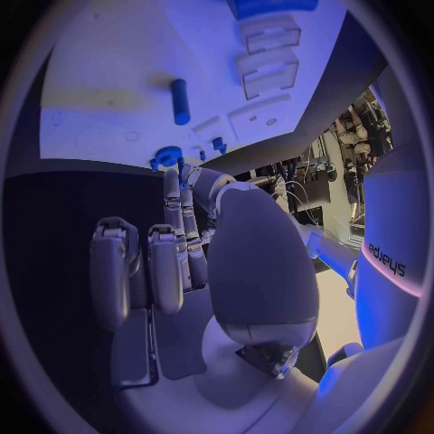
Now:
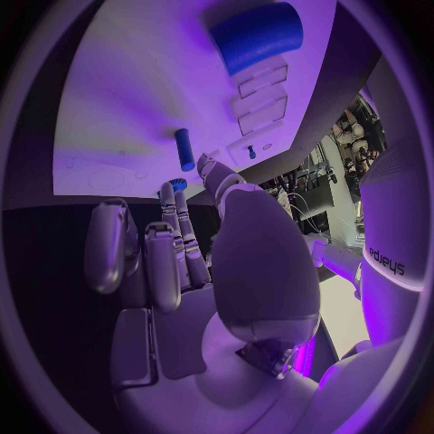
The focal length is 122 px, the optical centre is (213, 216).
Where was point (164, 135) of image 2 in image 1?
[158, 85]
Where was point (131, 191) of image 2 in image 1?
[121, 155]
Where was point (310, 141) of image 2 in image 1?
[315, 128]
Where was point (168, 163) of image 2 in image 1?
[162, 124]
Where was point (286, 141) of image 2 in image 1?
[291, 121]
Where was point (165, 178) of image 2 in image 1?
[158, 143]
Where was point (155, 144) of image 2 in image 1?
[148, 97]
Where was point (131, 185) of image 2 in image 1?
[121, 148]
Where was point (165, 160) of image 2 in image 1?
[159, 119]
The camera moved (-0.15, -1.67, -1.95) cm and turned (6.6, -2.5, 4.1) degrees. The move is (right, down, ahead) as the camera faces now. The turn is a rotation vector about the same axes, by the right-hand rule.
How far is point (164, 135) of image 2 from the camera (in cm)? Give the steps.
Same point in image 1: (158, 85)
Lens distortion: too large to triangulate
Estimated depth ≈ 13.2 cm
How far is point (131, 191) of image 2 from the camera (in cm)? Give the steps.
Same point in image 1: (121, 155)
Lens distortion: too large to triangulate
Estimated depth ≈ 22.5 cm
